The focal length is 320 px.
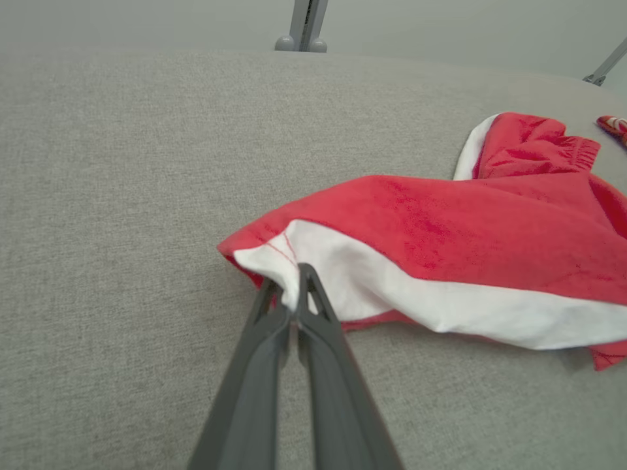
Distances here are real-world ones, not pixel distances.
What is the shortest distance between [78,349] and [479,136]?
0.313 m

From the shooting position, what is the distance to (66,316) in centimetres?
13.8

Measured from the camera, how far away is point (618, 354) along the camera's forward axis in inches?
6.68

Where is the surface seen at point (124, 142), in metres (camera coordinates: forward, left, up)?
(0.203, 0.124, 0.061)

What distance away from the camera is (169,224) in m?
0.175

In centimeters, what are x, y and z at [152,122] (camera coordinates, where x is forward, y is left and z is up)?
(22.0, 11.4, 8.0)

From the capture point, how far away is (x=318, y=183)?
217mm

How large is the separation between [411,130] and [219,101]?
6.39 inches

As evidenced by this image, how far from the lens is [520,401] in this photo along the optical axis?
0.174 metres

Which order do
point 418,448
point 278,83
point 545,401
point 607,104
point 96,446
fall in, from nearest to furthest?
point 96,446 → point 418,448 → point 545,401 → point 278,83 → point 607,104

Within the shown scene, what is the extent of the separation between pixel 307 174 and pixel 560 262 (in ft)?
0.483

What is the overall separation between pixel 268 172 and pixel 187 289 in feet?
0.312

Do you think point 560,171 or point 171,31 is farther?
point 171,31

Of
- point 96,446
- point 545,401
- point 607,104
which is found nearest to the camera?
point 96,446

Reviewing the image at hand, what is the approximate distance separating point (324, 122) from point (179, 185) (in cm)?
12.9

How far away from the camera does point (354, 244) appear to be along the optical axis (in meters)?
0.132

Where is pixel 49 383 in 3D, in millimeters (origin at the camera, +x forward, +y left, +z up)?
(123, 107, -61)

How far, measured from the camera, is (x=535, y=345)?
6.46 inches

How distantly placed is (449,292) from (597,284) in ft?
0.257

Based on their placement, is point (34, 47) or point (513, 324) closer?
point (513, 324)

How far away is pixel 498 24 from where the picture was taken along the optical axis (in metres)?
0.748

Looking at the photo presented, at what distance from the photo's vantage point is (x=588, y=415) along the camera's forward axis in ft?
0.598

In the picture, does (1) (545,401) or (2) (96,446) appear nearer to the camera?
(2) (96,446)
